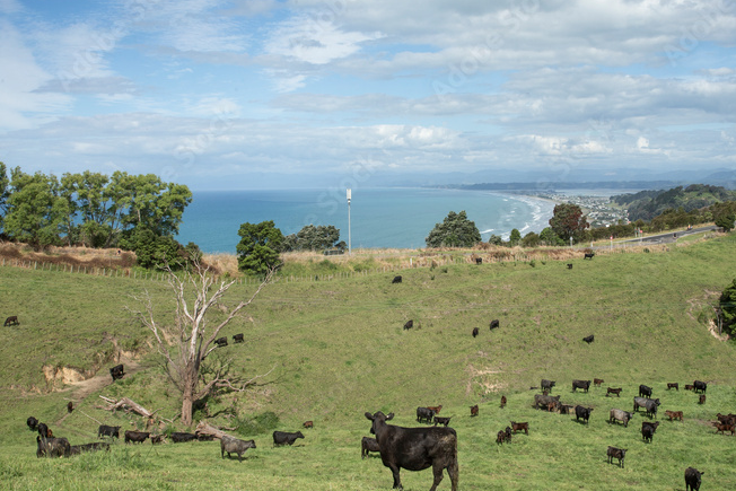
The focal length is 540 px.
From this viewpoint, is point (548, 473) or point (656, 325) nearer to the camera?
point (548, 473)

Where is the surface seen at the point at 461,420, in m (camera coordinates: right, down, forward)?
(4.97, 9.11, 28.28)

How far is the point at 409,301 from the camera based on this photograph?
4739cm

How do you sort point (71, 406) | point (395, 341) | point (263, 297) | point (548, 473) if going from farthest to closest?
1. point (263, 297)
2. point (395, 341)
3. point (71, 406)
4. point (548, 473)

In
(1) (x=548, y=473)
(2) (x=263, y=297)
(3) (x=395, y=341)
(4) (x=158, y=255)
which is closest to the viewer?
(1) (x=548, y=473)

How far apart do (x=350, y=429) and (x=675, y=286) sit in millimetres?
36355

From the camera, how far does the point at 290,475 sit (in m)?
18.3

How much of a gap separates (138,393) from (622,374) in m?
31.9

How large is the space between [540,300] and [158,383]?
102 ft

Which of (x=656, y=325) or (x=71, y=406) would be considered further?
(x=656, y=325)

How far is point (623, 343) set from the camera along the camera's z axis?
41748mm

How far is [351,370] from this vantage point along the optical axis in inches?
1426

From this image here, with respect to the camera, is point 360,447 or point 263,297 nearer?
point 360,447

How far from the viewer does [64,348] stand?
3432 cm

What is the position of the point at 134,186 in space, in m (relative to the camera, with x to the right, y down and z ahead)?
(-30.38, -7.86, 74.20)

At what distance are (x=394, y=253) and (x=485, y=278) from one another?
16.0 m

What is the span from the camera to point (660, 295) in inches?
1861

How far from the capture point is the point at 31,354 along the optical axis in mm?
33264

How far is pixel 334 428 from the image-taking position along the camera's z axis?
2915 centimetres

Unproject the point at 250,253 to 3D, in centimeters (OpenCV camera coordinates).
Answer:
(-1261, 80, 6060)

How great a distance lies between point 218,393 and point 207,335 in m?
9.51

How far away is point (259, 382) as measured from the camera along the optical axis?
3354 centimetres

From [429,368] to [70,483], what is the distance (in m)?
30.6
